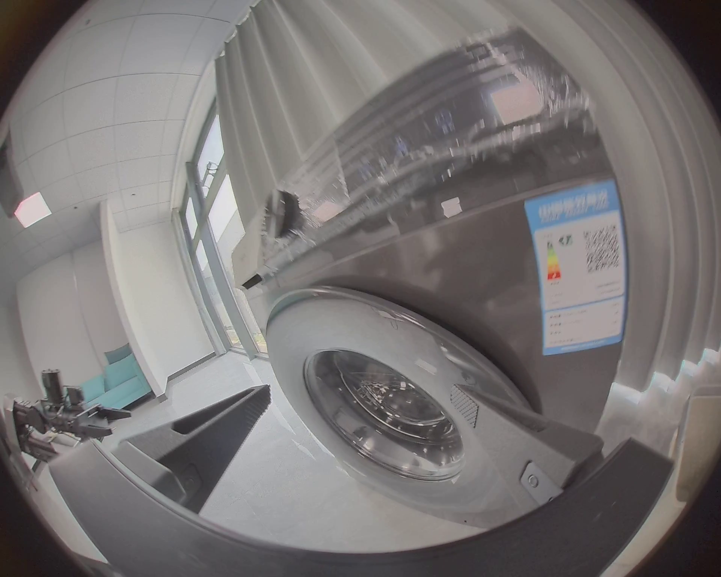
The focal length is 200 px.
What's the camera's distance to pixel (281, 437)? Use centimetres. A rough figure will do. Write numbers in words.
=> Eighty-four centimetres
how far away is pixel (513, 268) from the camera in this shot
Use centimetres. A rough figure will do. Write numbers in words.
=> Eleven centimetres
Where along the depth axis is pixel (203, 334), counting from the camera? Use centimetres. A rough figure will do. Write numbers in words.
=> Two hundred ninety-five centimetres
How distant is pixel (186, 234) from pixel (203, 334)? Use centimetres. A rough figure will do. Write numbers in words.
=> One hundred eighty-eight centimetres
